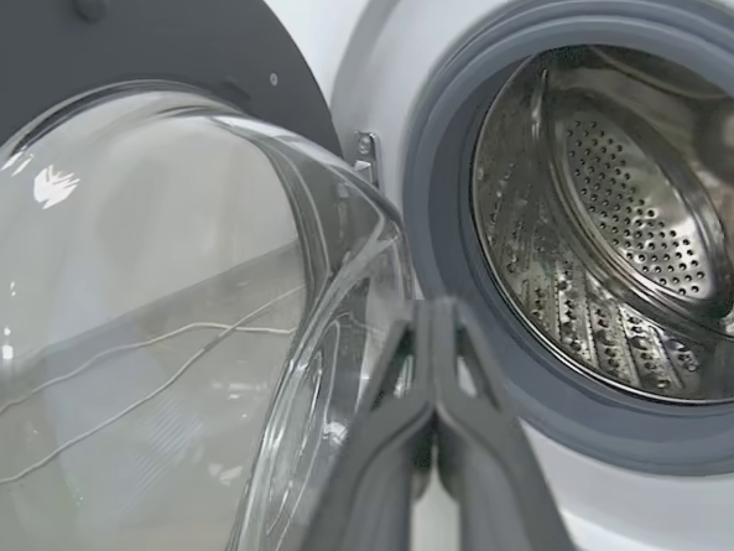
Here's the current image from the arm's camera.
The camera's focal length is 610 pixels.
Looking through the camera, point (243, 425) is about 28.6cm away.
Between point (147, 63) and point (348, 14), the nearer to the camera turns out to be point (147, 63).
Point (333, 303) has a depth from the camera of 32.5cm.
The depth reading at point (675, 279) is 74.9cm.
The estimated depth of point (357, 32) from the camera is 45.5cm.
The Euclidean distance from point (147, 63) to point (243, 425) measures 17.5cm.
